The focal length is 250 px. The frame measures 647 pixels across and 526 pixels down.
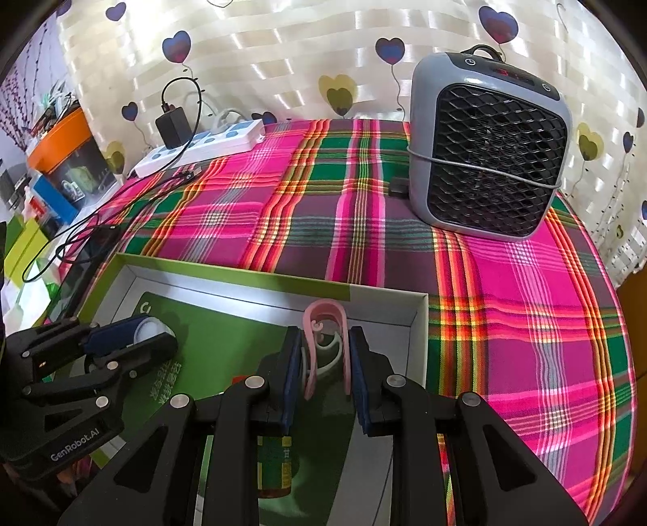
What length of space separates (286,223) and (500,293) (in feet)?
0.56

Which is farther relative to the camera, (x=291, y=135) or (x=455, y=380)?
(x=291, y=135)

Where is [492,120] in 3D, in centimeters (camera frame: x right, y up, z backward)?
(9.6, 8.5, -9.6)

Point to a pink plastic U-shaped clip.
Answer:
(347, 355)

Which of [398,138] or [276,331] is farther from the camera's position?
[398,138]

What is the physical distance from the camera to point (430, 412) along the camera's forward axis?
61mm

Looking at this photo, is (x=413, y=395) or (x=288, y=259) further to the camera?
(x=288, y=259)

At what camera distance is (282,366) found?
8.8cm

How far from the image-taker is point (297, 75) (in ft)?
0.97

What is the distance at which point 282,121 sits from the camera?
1.213 feet

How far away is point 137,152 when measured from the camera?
0.39 metres

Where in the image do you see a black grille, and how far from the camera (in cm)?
(489, 158), 11.4 cm

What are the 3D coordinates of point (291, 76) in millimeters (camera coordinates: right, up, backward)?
(-47, 303, -298)

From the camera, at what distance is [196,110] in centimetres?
35.2

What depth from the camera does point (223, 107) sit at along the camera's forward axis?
0.35 meters

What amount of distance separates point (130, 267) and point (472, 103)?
280mm

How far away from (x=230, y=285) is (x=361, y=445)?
0.380 ft

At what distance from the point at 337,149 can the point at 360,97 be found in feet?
0.43

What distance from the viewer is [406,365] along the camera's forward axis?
120mm
